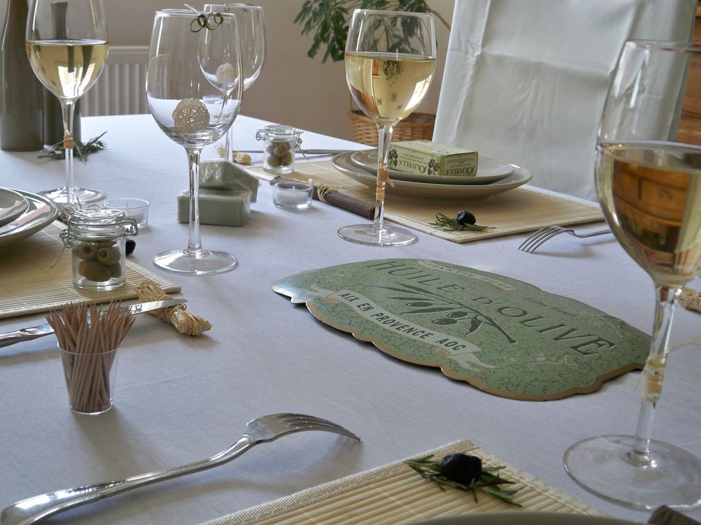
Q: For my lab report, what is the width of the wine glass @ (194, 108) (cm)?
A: About 7.6 cm across.
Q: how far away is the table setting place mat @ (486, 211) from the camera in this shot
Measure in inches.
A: The depth is 52.2 in.
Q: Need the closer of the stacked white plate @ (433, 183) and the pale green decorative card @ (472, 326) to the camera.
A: Closer: the pale green decorative card
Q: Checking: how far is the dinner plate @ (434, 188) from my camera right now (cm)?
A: Looks like 131.1 cm.
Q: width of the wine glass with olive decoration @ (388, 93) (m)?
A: 0.072 m wide.
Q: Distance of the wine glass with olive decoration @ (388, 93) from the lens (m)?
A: Maybe 1.212 m.
